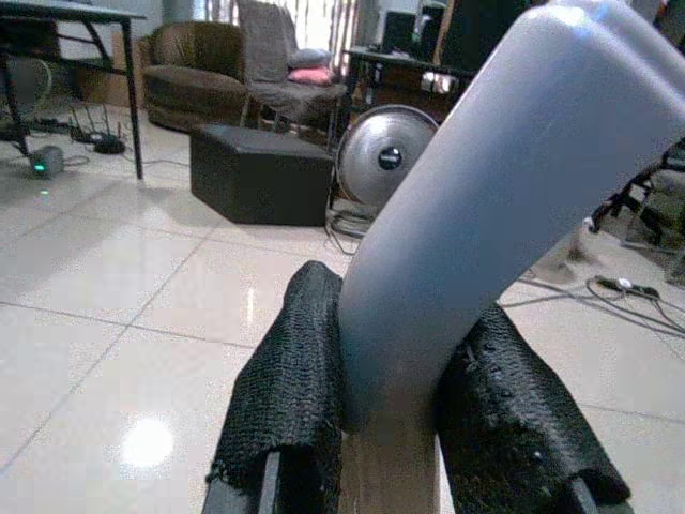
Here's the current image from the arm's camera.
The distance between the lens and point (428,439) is 7.5 centimeters.
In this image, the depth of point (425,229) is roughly 6.1 centimeters.
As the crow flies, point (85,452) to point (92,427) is 5.0 centimeters.
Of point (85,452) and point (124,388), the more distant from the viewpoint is point (124,388).
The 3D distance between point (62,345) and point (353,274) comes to 104.9 centimeters.
